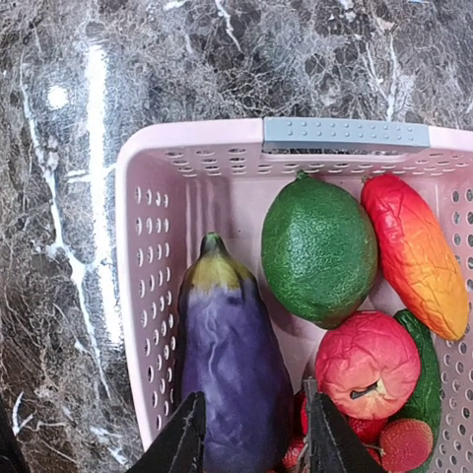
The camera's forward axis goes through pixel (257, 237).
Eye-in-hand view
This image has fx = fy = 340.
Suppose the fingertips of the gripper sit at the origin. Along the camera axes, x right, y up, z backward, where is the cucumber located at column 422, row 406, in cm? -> (11.5, -6.6, -10.2)
